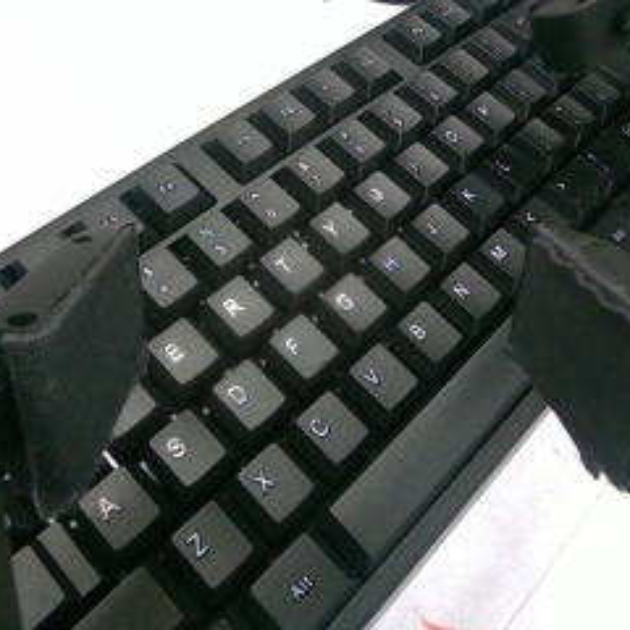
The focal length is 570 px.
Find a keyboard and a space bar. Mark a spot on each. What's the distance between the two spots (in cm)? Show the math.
Keyboard: at (334, 405), depth: about 13.9 cm
Space bar: at (381, 505), depth: about 13.1 cm
Difference in the image plane: about 2.4 cm
Depth difference = 13.9 - 13.1 = 0.8 cm
Total distance = sqrt(difference in the image plane^2 + depth difference^2) = sqrt(2.4^2 + 0.8^2) = 2.5 cm
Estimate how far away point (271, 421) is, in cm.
13.6
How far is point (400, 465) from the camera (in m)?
0.136
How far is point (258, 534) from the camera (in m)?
0.127
